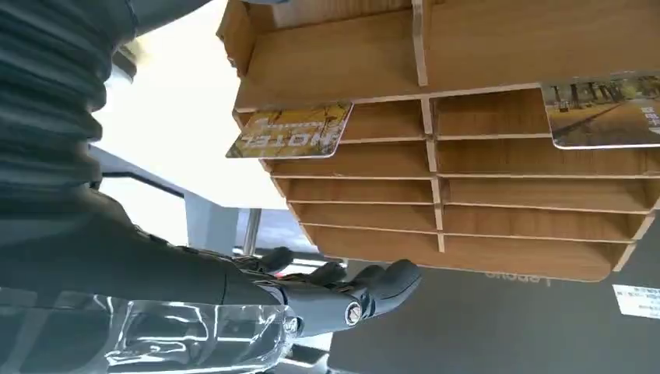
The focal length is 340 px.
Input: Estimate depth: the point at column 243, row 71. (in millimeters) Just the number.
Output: 183
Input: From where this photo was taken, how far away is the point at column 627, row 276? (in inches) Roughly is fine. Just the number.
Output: 12
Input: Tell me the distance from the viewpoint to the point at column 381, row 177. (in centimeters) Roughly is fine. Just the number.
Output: 19
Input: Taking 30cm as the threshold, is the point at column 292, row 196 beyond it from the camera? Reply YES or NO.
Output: NO
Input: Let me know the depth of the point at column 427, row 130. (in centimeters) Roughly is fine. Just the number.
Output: 16
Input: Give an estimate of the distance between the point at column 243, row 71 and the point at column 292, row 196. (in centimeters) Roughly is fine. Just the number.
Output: 9
